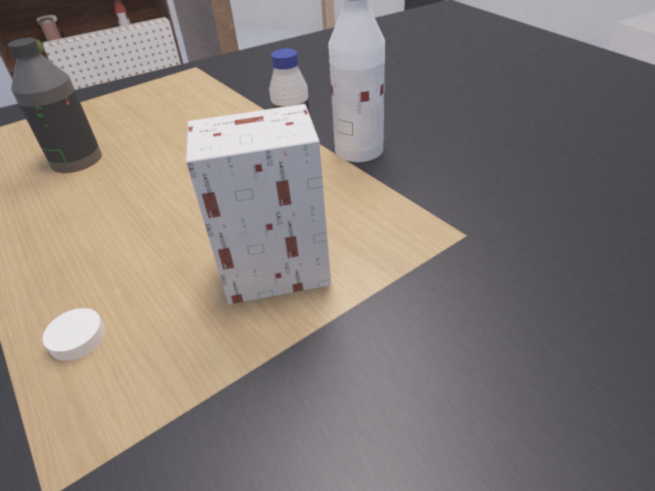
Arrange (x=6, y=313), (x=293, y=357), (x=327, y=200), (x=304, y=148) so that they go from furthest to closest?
(x=327, y=200) → (x=6, y=313) → (x=293, y=357) → (x=304, y=148)

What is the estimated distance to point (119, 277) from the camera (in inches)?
18.85

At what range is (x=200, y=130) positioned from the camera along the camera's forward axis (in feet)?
1.233

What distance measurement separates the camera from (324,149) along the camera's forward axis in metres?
0.643

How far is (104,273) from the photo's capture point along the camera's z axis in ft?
1.590

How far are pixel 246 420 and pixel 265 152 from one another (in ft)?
0.647

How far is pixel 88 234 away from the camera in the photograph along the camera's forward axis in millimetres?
535

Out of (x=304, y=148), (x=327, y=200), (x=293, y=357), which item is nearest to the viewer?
(x=304, y=148)

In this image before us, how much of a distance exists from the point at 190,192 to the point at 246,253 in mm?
216

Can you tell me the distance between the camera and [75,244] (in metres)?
0.524

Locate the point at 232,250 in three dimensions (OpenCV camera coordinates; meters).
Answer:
(-0.079, 0.004, 0.401)

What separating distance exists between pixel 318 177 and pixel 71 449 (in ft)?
0.881

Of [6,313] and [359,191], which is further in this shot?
[359,191]

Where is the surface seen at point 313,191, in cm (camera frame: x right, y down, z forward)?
(-1.1, -4.2, 38.0)

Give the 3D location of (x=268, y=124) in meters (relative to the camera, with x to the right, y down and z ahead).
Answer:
(-0.046, -0.094, 0.376)

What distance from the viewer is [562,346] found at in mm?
385

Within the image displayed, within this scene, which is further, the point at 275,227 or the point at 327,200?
the point at 327,200

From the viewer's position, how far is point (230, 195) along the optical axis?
0.367m

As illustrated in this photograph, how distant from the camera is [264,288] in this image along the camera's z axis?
43.7cm

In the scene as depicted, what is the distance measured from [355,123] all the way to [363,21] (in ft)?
0.372

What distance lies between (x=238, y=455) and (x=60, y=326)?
0.204 m

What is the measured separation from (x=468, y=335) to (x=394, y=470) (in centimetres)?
13.1
